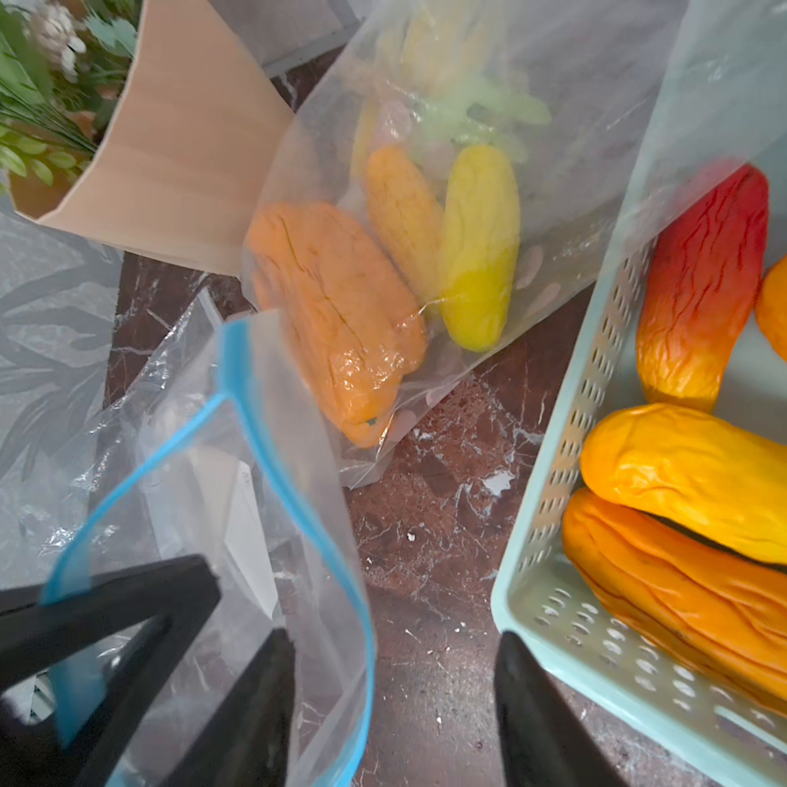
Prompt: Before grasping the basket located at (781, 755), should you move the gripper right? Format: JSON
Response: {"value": true}

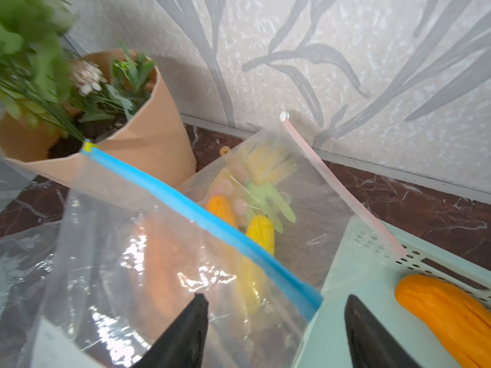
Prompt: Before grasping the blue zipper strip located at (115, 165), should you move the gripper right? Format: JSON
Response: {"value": false}

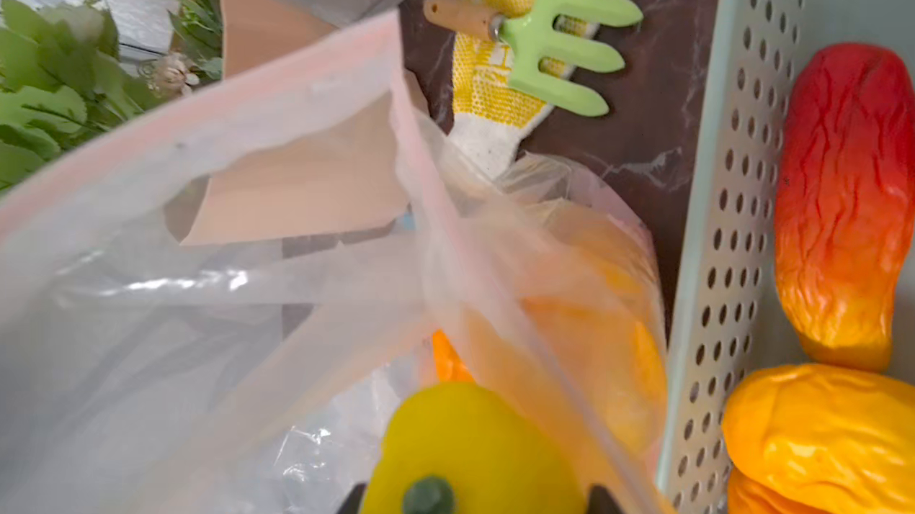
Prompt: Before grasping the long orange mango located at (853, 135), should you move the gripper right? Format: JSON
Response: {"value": true}

